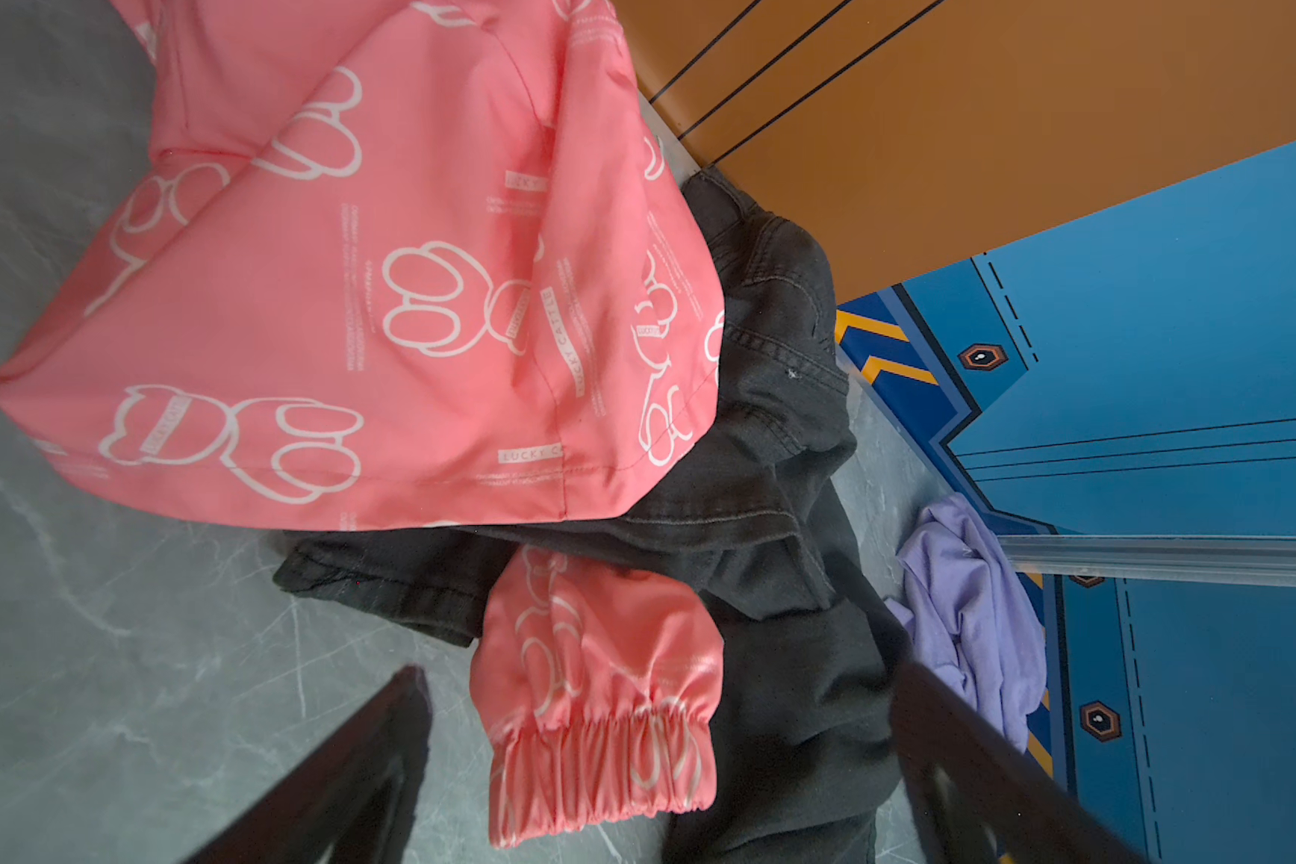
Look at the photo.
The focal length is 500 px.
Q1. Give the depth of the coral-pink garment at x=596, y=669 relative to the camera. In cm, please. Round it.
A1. 18 centimeters

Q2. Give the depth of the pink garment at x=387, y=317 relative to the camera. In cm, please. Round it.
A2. 18 centimeters

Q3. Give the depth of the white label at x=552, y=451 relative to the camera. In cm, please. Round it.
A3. 21 centimeters

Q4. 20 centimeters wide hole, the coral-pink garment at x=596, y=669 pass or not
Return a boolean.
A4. true

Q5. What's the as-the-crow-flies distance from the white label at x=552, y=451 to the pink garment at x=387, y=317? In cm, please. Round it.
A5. 8 centimeters

